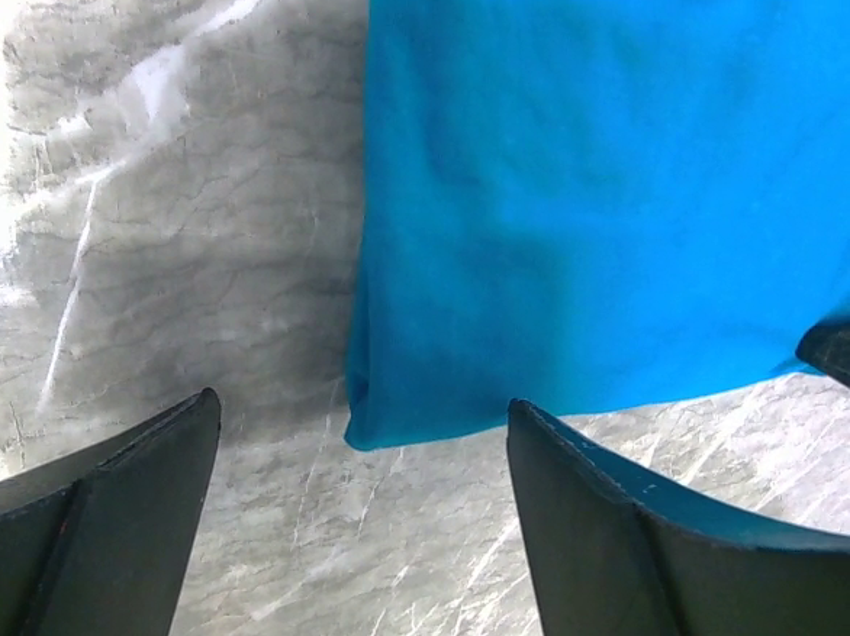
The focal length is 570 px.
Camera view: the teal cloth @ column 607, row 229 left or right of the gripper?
Right
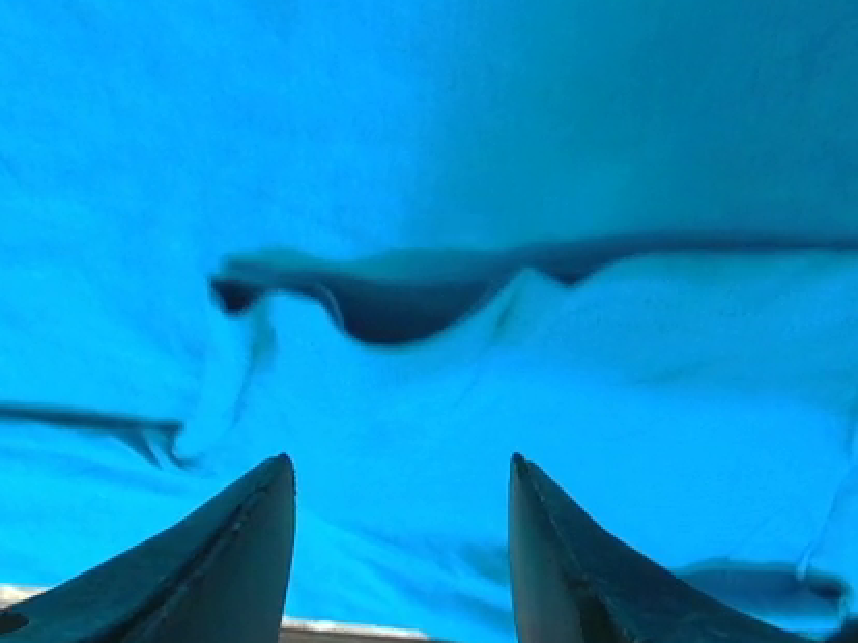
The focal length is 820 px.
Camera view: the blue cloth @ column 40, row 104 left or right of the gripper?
Left
